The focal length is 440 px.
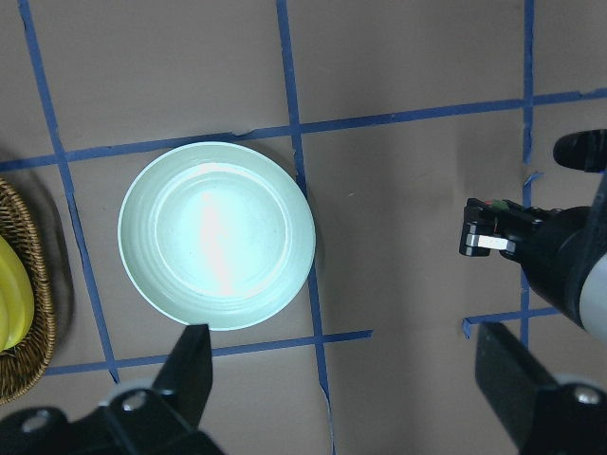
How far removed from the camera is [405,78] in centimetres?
44.1

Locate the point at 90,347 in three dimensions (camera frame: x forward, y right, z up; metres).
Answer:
(0.500, -0.249, -0.138)

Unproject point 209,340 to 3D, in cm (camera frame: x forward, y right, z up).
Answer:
(14.2, -3.3, -3.7)

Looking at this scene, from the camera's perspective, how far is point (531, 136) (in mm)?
461

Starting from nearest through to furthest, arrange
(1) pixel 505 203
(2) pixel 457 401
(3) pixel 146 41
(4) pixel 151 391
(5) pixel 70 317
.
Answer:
(4) pixel 151 391, (1) pixel 505 203, (3) pixel 146 41, (5) pixel 70 317, (2) pixel 457 401

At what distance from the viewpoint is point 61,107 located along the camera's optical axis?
0.43m

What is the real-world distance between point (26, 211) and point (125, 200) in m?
0.09

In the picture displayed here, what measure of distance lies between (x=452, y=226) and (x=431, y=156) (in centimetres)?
8.0

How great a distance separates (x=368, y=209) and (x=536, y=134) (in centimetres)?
19.0

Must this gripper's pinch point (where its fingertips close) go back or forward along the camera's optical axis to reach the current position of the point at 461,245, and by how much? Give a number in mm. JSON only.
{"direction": "forward", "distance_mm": 199}

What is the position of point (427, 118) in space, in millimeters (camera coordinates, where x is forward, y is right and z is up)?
(452, 118, 109)

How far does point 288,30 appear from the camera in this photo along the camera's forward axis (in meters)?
0.43

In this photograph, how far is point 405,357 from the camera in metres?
0.52

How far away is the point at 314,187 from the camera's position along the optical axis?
0.47 meters

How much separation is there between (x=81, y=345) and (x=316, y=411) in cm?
28.2

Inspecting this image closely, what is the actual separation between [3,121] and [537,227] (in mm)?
490

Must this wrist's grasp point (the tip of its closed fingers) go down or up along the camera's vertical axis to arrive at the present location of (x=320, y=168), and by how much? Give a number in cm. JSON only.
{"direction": "up", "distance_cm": 9.8}

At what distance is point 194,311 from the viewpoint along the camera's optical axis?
476mm

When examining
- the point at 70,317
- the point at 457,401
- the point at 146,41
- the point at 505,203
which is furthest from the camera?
the point at 457,401

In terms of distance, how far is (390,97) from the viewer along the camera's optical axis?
0.45m

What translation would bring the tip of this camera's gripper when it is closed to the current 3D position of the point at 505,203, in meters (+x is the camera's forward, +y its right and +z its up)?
(0.226, 0.158, 0.058)

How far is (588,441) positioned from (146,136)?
0.44 m

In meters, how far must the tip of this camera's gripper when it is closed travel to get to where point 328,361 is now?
0.38

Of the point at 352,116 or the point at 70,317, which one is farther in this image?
the point at 70,317

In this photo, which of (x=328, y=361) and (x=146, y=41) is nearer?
(x=146, y=41)

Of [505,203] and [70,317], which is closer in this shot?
[505,203]

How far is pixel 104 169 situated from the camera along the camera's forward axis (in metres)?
0.45
